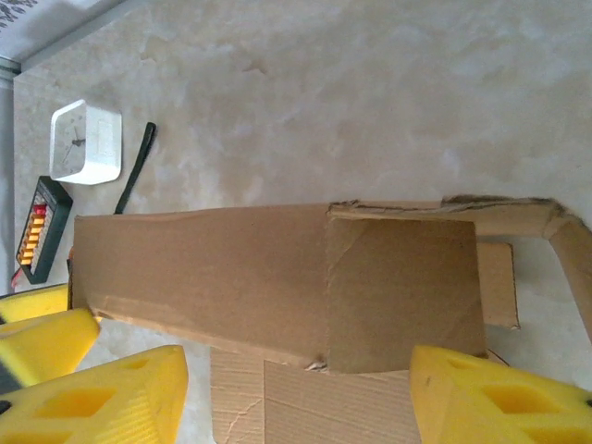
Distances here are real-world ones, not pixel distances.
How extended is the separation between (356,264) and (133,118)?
39.1 cm

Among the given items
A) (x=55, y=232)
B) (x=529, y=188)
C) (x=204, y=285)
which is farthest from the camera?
(x=55, y=232)

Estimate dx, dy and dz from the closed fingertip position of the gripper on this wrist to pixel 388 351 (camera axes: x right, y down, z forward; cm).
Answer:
(2.4, -0.1, 0.5)

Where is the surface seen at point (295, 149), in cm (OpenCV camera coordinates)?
(-0.1, -6.1, 29.0)

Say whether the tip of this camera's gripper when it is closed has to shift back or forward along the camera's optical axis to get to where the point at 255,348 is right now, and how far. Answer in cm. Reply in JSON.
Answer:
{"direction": "forward", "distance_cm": 2.1}

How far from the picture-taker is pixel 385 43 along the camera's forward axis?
0.250 metres

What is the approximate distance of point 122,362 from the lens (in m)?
0.079

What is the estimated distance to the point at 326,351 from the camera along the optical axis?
0.099 m

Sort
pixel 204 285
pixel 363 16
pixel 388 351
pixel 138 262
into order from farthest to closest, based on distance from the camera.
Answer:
1. pixel 363 16
2. pixel 138 262
3. pixel 204 285
4. pixel 388 351

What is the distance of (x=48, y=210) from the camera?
0.483m

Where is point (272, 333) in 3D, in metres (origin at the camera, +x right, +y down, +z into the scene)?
(-0.007, 0.033, 0.110)

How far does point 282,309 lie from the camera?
10.8cm

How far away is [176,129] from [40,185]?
26.3 cm

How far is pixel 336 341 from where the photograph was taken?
99 millimetres

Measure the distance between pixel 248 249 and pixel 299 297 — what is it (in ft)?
0.081

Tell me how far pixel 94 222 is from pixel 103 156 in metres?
0.260

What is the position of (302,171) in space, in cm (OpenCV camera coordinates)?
(0.5, -4.3, 28.6)

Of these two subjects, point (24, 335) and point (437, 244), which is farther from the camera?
point (24, 335)

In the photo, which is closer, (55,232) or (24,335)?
(24,335)

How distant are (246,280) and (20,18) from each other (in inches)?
23.66

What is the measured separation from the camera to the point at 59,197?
1.558 feet

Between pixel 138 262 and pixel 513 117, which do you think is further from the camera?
pixel 513 117

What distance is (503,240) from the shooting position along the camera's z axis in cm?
20.9

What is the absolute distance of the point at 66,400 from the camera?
2.70 inches

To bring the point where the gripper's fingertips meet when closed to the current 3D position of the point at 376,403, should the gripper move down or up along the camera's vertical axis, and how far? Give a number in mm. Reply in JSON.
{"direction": "down", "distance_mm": 89}

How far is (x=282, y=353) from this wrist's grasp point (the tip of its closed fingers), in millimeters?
16

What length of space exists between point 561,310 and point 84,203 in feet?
1.646
